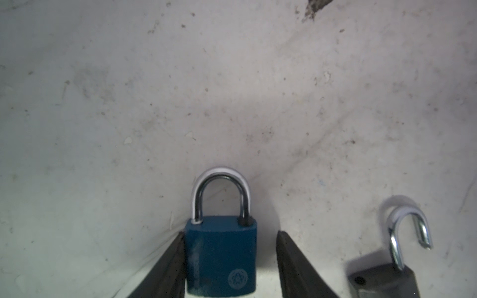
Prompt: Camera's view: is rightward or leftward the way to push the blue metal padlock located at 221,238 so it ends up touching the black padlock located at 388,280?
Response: rightward

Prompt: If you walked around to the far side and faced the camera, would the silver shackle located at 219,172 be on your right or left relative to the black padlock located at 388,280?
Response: right

